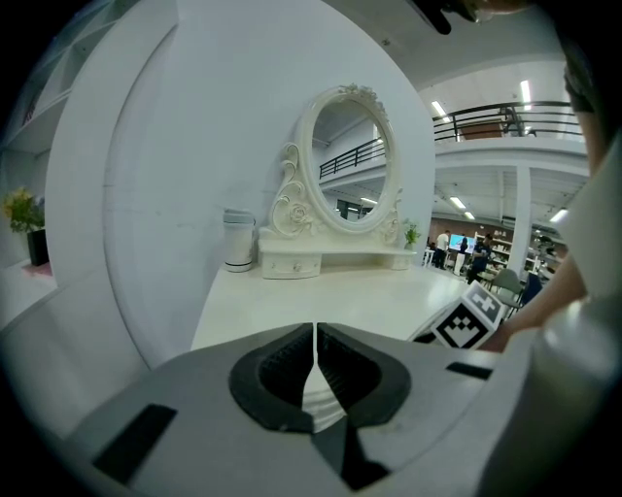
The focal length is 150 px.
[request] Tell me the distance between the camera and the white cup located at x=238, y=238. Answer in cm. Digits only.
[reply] 38.5
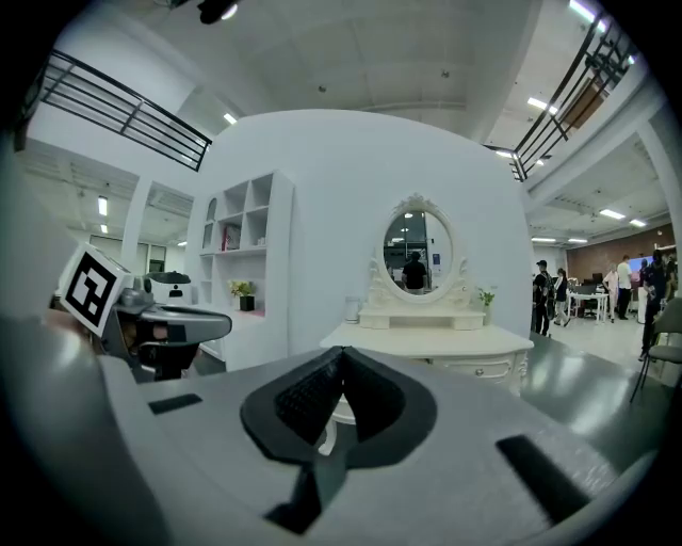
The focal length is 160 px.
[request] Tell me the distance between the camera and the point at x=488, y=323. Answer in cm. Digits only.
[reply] 75.1
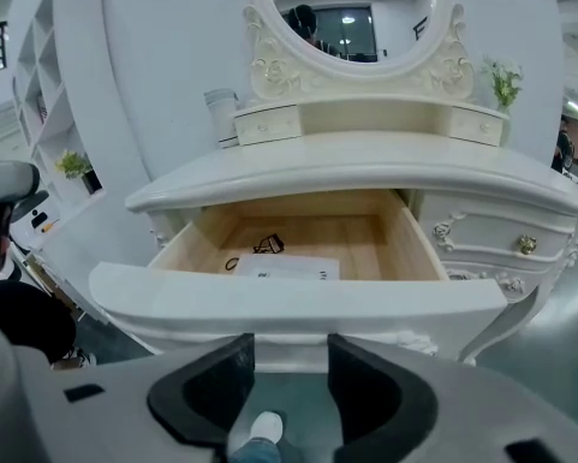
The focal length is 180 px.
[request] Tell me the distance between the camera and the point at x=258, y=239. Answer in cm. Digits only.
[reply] 32.8
